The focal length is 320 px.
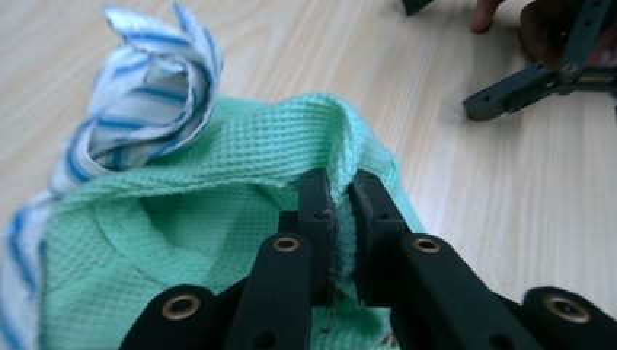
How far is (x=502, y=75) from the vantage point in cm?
21.6

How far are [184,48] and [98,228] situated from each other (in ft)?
0.19

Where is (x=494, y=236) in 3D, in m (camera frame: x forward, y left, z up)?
(0.155, -0.092, -0.030)

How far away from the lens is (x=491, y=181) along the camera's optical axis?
0.17 metres

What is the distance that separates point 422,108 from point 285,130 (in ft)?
0.39

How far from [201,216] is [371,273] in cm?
6.5

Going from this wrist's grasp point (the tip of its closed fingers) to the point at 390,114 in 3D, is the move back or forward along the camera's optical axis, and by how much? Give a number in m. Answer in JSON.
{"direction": "forward", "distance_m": 0.066}

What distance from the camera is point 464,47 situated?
0.22 m

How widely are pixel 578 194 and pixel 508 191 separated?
0.05m

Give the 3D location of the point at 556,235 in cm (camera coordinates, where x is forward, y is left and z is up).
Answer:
(16.3, -12.9, -3.1)

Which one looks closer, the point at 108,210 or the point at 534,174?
the point at 108,210

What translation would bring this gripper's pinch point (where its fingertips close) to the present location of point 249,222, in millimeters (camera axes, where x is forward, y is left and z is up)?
(2, 31, -10)

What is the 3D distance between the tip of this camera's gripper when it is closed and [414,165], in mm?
71

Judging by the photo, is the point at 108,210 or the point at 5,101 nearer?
the point at 108,210

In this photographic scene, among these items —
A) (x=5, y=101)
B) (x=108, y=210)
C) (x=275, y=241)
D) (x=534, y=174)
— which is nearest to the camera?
(x=275, y=241)

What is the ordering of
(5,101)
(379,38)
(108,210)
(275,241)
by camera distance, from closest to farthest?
1. (275,241)
2. (108,210)
3. (5,101)
4. (379,38)

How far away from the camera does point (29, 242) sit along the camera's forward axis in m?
0.09

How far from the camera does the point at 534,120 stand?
0.658 ft

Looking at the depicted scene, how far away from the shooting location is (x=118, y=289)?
8.7cm

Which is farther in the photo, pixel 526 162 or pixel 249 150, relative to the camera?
pixel 526 162

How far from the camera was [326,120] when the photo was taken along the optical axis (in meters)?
0.10

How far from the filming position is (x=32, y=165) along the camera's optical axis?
129 mm

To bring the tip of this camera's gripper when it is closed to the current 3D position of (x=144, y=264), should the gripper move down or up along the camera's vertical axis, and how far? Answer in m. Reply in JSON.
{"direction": "down", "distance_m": 0.019}

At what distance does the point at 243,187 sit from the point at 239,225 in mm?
14

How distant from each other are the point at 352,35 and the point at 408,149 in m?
0.09

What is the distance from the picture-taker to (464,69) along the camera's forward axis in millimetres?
212

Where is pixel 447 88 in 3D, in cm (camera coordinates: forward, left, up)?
(19.9, -8.8, 5.5)
